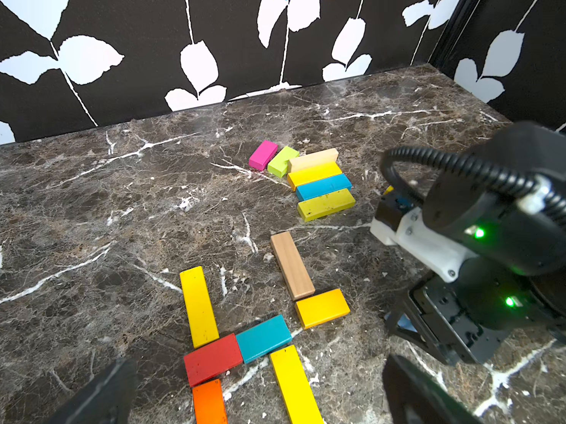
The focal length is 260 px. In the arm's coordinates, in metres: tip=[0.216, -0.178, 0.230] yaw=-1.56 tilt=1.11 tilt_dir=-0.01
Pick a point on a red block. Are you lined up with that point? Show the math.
Red block: at (214, 358)
Spot straight below the gripper: (248, 406)
Error right in the picture ≈ -0.038 m
Error up in the picture ≈ 0.040 m
Picture right, in the arm's axes = (cos(yaw), sin(yaw)) = (cos(-1.56), sin(-1.56)) = (0.011, -1.000)
Picture up, in the arm's axes = (-sin(yaw), cos(yaw)) = (1.000, 0.011)
Move = error right * picture right + error up * picture up = -0.038 * (0.011, -1.000) + 0.040 * (1.000, 0.011) = (0.040, 0.038) m
Target = tip + move = (0.216, -0.178) + (0.040, 0.038) = (0.256, -0.140) m
Length of the move = sqrt(0.040^2 + 0.038^2) = 0.055 m
Lined up (within 0.02 m)? 0.055 >= 0.02, so no
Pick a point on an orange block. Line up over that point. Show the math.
Orange block: at (212, 423)
Spot straight below the gripper: (248, 406)
Error right in the picture ≈ -0.035 m
Error up in the picture ≈ -0.013 m
Picture right, in the arm's axes = (cos(yaw), sin(yaw)) = (cos(-1.56), sin(-1.56)) = (0.011, -1.000)
Picture up, in the arm's axes = (-sin(yaw), cos(yaw)) = (1.000, 0.011)
Move = error right * picture right + error up * picture up = -0.035 * (0.011, -1.000) + (-0.013) * (1.000, 0.011) = (-0.013, 0.035) m
Target = tip + move = (0.216, -0.178) + (-0.013, 0.035) = (0.203, -0.143) m
Length of the move = sqrt((-0.013)^2 + 0.035^2) = 0.037 m
Lined up to begin with (within 0.02 m)? 0.037 >= 0.02, so no
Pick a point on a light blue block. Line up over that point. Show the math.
Light blue block: at (268, 336)
Spot straight below the gripper: (248, 406)
Error right in the picture ≈ 0.021 m
Error up in the picture ≈ 0.062 m
Picture right, in the arm's axes = (cos(yaw), sin(yaw)) = (cos(-1.56), sin(-1.56)) = (0.011, -1.000)
Picture up, in the arm's axes = (-sin(yaw), cos(yaw)) = (1.000, 0.011)
Move = error right * picture right + error up * picture up = 0.021 * (0.011, -1.000) + 0.062 * (1.000, 0.011) = (0.062, -0.020) m
Target = tip + move = (0.216, -0.178) + (0.062, -0.020) = (0.278, -0.198) m
Length of the move = sqrt(0.062^2 + (-0.020)^2) = 0.065 m
Lined up to begin with (within 0.02 m)? 0.065 >= 0.02, so no
